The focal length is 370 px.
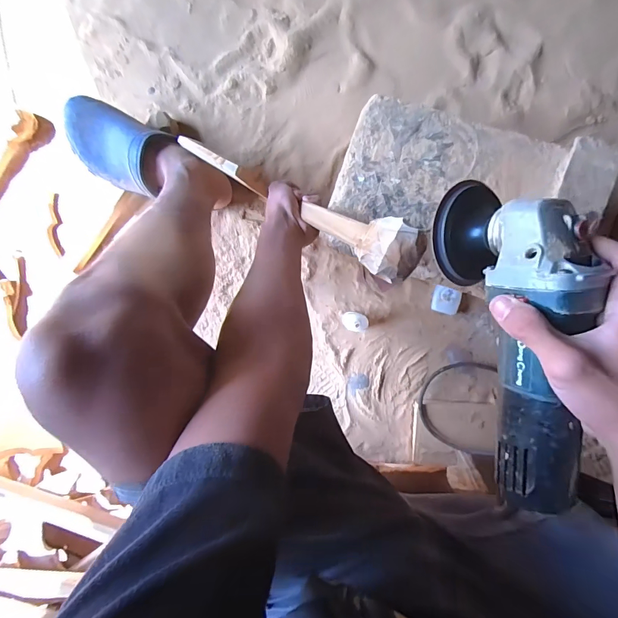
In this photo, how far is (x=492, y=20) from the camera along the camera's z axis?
0.590m

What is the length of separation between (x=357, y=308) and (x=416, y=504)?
1.059ft

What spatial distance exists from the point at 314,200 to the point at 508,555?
45.6 cm

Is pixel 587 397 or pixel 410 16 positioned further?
pixel 410 16

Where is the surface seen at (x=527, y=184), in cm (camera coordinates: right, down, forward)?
(27.9, -16.0, 46.8)

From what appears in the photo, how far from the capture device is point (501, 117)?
606 mm

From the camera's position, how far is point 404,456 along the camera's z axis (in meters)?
0.682

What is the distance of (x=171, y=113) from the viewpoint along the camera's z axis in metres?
0.642

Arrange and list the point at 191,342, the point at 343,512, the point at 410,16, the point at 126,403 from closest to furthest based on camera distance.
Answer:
the point at 126,403
the point at 191,342
the point at 343,512
the point at 410,16

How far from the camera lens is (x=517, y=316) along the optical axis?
264 millimetres

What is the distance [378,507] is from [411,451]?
30.2 cm

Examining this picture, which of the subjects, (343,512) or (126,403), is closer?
(126,403)

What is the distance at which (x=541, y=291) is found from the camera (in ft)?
0.853

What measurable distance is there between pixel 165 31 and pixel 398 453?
0.847m

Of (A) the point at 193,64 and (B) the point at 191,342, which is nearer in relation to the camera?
(B) the point at 191,342

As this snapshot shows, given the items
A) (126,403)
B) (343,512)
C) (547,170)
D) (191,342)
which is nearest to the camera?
(126,403)

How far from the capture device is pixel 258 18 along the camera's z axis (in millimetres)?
622

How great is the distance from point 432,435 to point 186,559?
563 mm

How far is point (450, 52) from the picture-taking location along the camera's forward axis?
59.7 cm

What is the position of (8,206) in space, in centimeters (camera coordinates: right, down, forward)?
(-56.0, -19.2, 68.9)

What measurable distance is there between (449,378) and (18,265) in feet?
2.698

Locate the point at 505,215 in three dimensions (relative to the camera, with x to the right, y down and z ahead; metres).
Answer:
(0.153, -0.073, 0.286)

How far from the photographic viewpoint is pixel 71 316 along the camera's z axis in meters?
0.232
